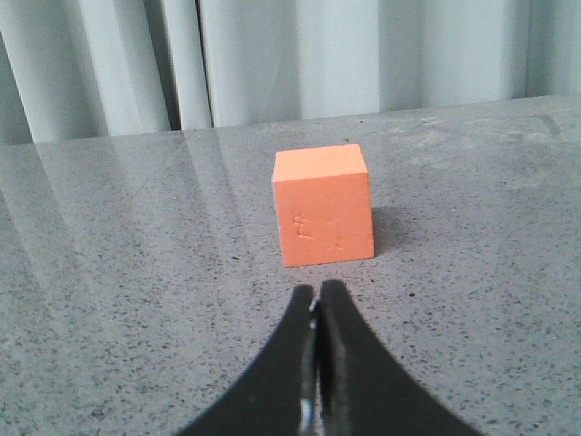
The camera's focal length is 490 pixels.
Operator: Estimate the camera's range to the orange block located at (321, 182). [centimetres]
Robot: 30.1 centimetres
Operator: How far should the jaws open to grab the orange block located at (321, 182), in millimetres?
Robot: 58 millimetres
